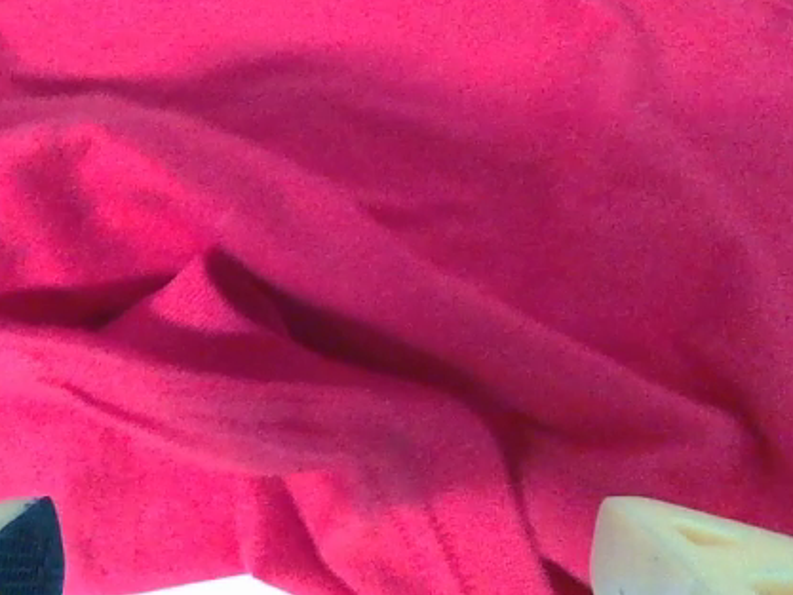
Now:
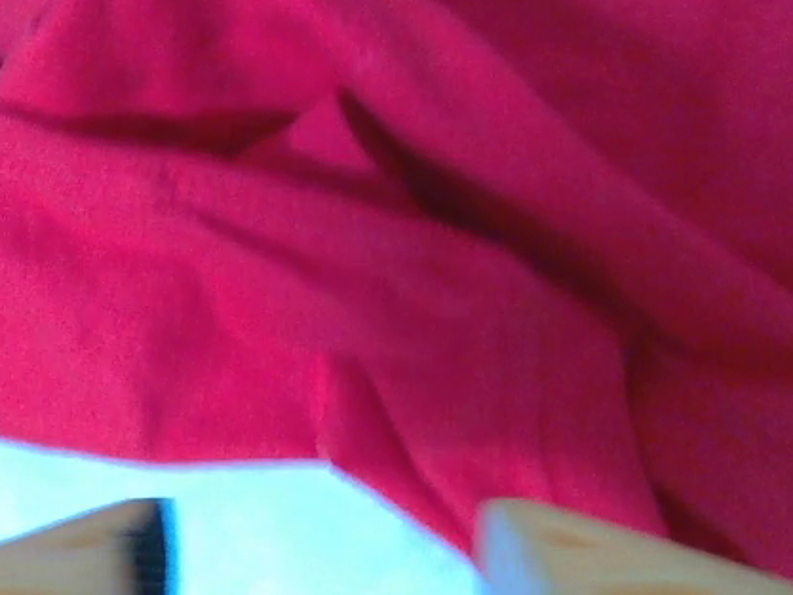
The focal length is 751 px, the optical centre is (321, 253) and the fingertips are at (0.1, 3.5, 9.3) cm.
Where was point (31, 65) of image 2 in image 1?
out of view
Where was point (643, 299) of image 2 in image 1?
[505, 387]
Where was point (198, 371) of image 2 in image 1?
[124, 507]
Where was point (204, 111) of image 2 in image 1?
[91, 279]
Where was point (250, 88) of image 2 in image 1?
[127, 254]
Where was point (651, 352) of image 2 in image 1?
[524, 433]
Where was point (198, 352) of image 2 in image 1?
[122, 490]
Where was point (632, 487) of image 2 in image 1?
[527, 558]
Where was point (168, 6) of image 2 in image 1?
[35, 192]
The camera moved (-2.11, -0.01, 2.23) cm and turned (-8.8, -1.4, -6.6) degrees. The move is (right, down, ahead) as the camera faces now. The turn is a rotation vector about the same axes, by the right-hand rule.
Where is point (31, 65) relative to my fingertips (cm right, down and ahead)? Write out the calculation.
In image 1: out of view, so can't triangulate
Depth by eye ~ 13.6 cm
Right of the camera = (x - centre x) * depth / focal length = (31 - 321) * 13.6 / 751 = -5.3 cm
Down from the camera = (y - centre y) * depth / focal length = (65 - 253) * 13.6 / 751 = -3.4 cm
Offset = (right, down, depth) - fingertips = (-5.3, -3.4, 13.6) - (0.1, 3.5, 9.3) = (-5.4, -6.9, 4.3) cm
Between the fingers? no
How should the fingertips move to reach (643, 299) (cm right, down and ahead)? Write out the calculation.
In image 1: (505, 387)
Lens distortion: small
With the camera's turn undone = (505, 387) rotated by (8.8, 1.4, 6.6) degrees = (511, 292)
Parallax in x = 511 - 643 = -132 px
Pixels from centre = 511 - 321 = 190 px
Depth = (focal length * move right - pixels from centre * move ahead) / parallax = (751 * (-2.11) - 190 * 2.23) / (-132) = (-1584.61 - 423.7) / (-132) = -2008.31 / (-132) = 15.2 cm
Right of the camera = (x - centre x) * depth / focal length = (643 - 321) * 15.2 / 751 = 6.5 cm
Down from the camera = (y - centre y) * depth / focal length = (299 - 253) * 15.2 / 751 = 0.9 cm
Offset = (right, down, depth) - fingertips = (6.5, 0.9, 15.2) - (0.1, 3.5, 9.3) = (6.4, -2.6, 5.9) cm
Between the fingers? no
